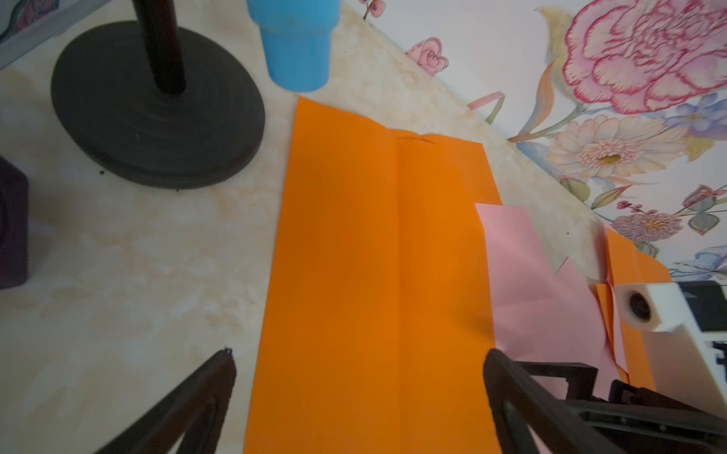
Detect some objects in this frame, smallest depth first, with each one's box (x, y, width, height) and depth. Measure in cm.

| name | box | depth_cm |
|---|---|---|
| blue plastic cup | [248, 0, 92, 92] | 8.6 |
| round black metal stand | [51, 0, 214, 189] | 15.3 |
| orange paper sheet | [245, 98, 256, 356] | 18.4 |
| pink paper sheet | [476, 204, 143, 194] | 27.0 |

